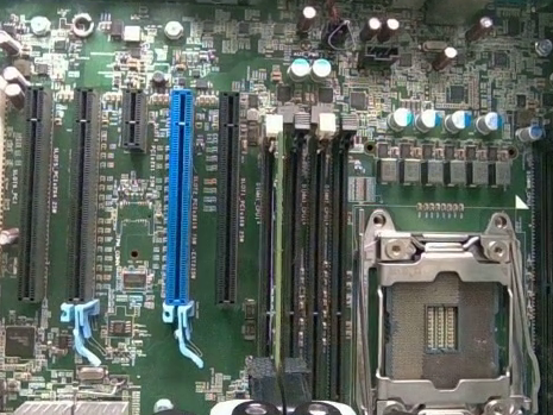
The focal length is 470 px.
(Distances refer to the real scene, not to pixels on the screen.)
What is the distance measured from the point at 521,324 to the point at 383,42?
141 millimetres

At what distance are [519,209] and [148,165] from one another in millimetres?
169

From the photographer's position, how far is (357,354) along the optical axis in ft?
0.679

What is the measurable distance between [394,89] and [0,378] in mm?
213

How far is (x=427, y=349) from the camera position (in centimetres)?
21.0

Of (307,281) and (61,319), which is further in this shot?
(307,281)

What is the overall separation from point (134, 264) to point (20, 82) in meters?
0.091

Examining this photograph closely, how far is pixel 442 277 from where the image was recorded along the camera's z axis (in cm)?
21.0

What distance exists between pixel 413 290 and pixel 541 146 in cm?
8.8

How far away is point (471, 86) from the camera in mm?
219

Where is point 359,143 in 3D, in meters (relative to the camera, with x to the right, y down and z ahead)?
(0.037, -0.029, 0.212)

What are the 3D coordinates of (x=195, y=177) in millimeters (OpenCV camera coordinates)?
(-36, -13, 204)

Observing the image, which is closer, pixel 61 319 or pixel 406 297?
pixel 61 319

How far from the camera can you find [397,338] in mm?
209

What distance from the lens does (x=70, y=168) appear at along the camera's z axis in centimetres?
19.8

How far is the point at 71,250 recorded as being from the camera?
0.194 metres

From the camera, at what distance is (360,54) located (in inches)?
8.24

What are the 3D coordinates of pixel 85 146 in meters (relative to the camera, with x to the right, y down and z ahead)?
(-0.081, -0.026, 0.192)

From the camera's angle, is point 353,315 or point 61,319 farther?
point 353,315

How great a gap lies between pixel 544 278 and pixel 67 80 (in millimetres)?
231

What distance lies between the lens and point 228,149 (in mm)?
200
